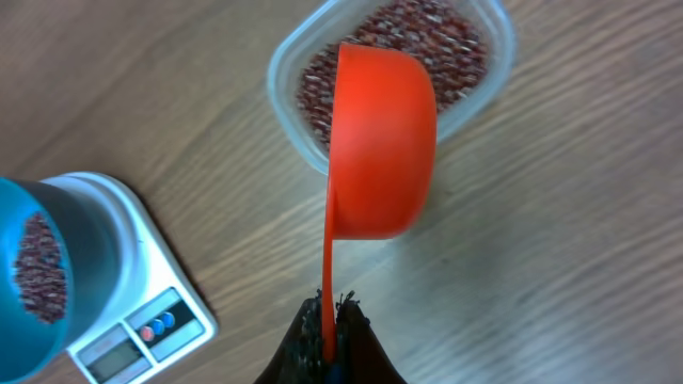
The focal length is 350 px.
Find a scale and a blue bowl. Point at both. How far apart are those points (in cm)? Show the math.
Scale: at (155, 323), depth ≈ 33.5 cm
Blue bowl: at (34, 340), depth ≈ 31.1 cm
Gap across the image ≈ 9.7 cm
Depth gap = 33.5 − 31.1 = 2.4 cm
Distance = √(gap across the image² + depth gap²) = √(9.7² + 2.4²) = 10.0 cm
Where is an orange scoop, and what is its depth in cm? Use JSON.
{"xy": [382, 148], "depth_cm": 8.4}
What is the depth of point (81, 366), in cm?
35.3
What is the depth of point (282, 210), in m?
0.326
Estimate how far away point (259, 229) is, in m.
0.331
